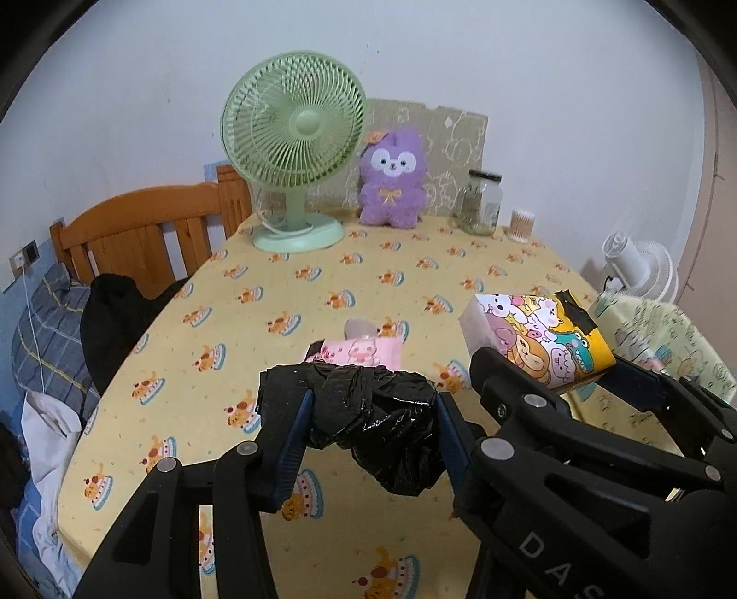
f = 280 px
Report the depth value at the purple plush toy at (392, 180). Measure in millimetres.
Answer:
505 mm.
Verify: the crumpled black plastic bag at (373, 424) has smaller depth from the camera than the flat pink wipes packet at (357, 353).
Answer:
Yes.
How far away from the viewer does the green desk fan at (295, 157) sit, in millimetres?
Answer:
Maybe 323 mm.
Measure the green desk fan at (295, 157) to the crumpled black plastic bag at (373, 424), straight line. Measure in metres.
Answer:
Straight line: 0.354 m.
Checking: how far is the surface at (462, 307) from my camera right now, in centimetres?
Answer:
It's roughly 33.7 cm from the lens.
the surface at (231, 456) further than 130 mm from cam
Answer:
No.
